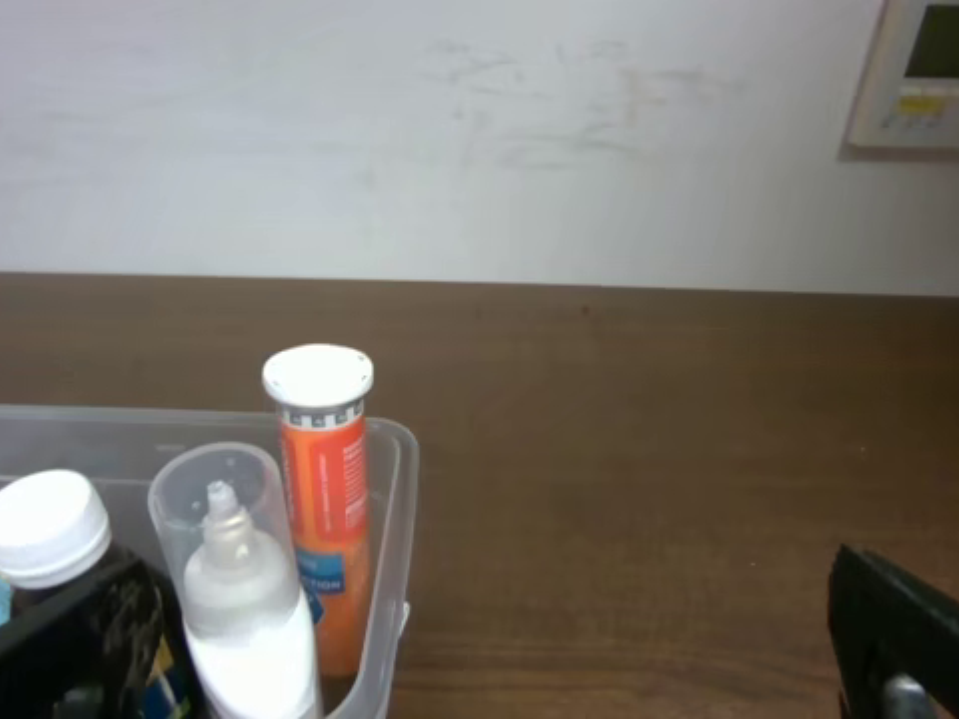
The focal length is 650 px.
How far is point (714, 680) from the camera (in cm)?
27.0
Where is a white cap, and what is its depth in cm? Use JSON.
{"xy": [44, 520], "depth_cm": 18.2}
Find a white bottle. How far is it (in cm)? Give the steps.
Location: (248, 622)
Edges: (185, 608), (302, 596)
Apparent size = √((302 − 185)² + (608 − 596)²) = 118 px
Actual size ≈ 2.8 cm
Depth = focal length × actual size / apparent size = 650 × 2.8 / 118 = 15.4 cm
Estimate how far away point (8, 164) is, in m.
0.572
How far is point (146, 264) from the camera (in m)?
0.619
